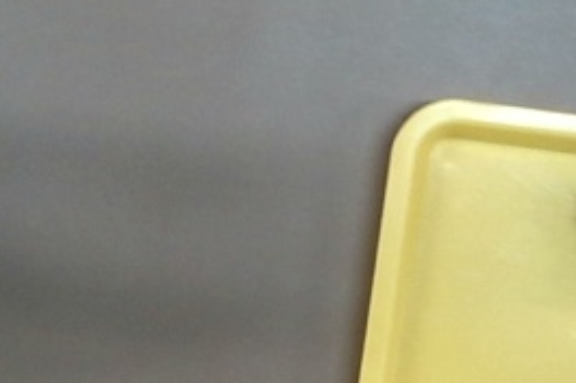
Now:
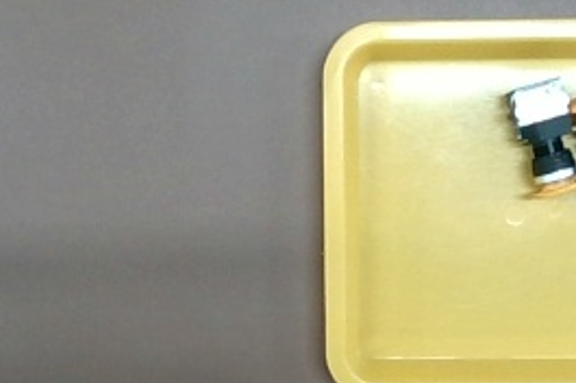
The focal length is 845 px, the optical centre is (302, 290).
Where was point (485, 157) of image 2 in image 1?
[556, 260]
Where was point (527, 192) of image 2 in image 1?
out of view
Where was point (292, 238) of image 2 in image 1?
[329, 317]
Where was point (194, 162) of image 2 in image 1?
[232, 219]
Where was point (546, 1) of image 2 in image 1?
out of view
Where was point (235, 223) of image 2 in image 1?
[269, 292]
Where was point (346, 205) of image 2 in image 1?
[396, 295]
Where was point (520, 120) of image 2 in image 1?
out of view
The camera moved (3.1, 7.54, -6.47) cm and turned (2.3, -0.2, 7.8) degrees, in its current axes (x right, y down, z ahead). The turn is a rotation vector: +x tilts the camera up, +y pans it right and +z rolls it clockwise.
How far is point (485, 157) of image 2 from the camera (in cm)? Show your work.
In image 1: (556, 260)
Lens distortion: small
Corrected for the turn = (556, 260) rotated by (-2.3, 0.2, -7.8) degrees = (555, 259)
Disparity in y = 259 - 157 = 102 px
Pixels from centre = 259 - 290 = -31 px
Depth = (focal length * move down - pixels from centre * move ahead) / disparity = (845 * 7.54 - (-31) * (-6.47)) / 102 = (6371.3 - 200.57) / 102 = 6170.73 / 102 = 60.5 cm
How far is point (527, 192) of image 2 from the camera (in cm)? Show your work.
In image 1: out of view, so can't triangulate
Depth by eye: about 60.1 cm
